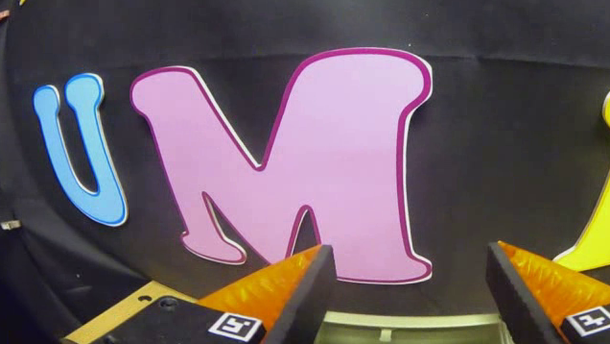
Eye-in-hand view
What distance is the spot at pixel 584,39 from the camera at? 14.8 centimeters
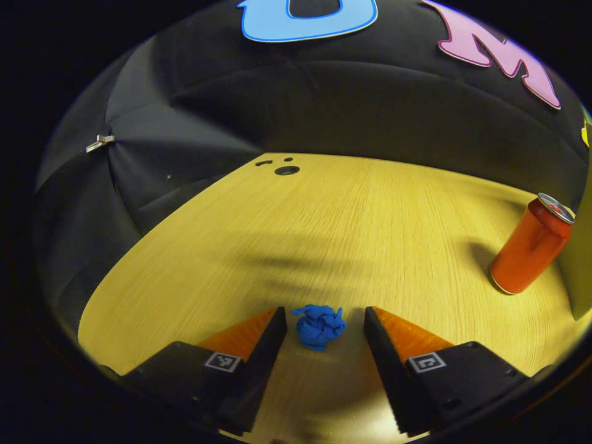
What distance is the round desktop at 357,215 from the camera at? 26.0 centimeters
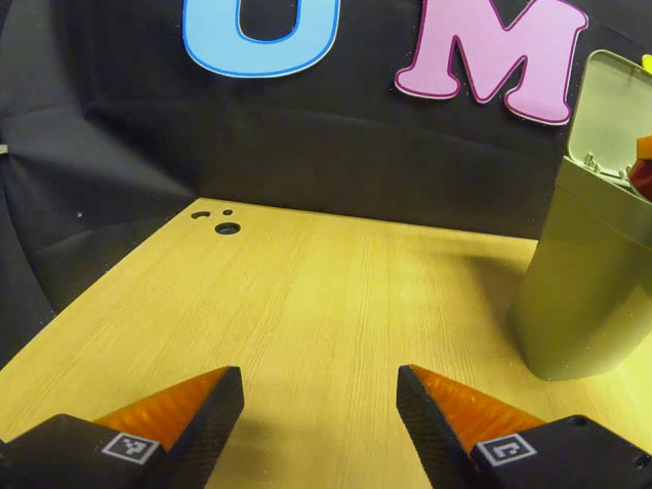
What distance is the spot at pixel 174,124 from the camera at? 60.0 centimeters
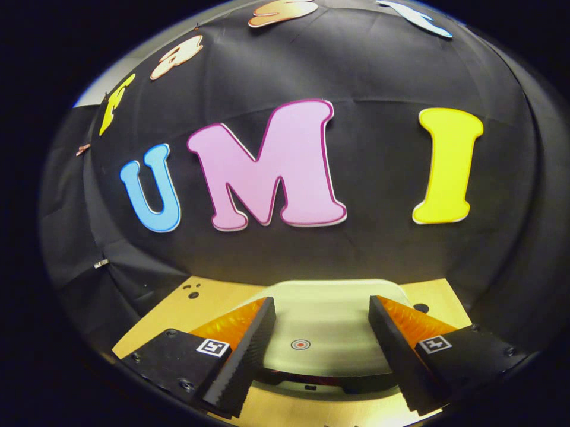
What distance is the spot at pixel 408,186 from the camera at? 32.1 centimeters
